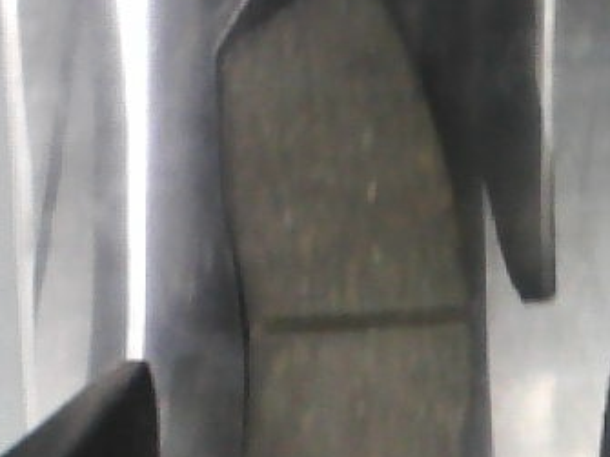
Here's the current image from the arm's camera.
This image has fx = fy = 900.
Compute the depth of the spot at 79,177 in camera coordinates. Use mm. Digits only.
Answer: 163
Compute the depth of the spot at 345,337 in camera coordinates. Use mm. Digits only.
Answer: 151
Compute the depth of the spot at 598,132 in camera coordinates. Use mm. Digits only.
Answer: 147
Compute the depth of the spot at 172,86 in camera coordinates. Use mm. Digits only.
Answer: 152
Compute the depth of the spot at 345,179 in camera coordinates. Use mm. Digits only.
Answer: 150
Compute the depth of the spot at 37,416 in camera coordinates. Use mm. Digits only.
Answer: 171
